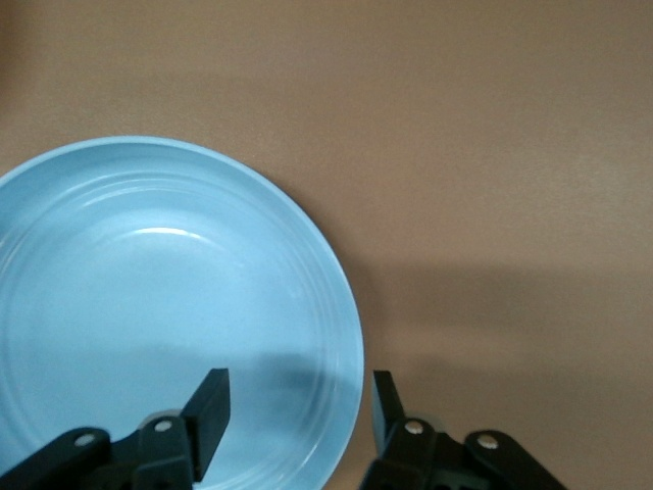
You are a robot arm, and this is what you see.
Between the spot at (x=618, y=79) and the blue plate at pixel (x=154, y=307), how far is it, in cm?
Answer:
25.0 centimetres
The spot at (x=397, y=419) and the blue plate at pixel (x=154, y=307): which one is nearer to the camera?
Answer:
the spot at (x=397, y=419)
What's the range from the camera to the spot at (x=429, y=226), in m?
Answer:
0.193 metres
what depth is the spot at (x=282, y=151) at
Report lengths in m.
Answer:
0.191 metres
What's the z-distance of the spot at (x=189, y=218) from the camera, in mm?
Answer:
188 millimetres
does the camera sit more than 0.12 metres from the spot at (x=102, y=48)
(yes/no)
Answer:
yes
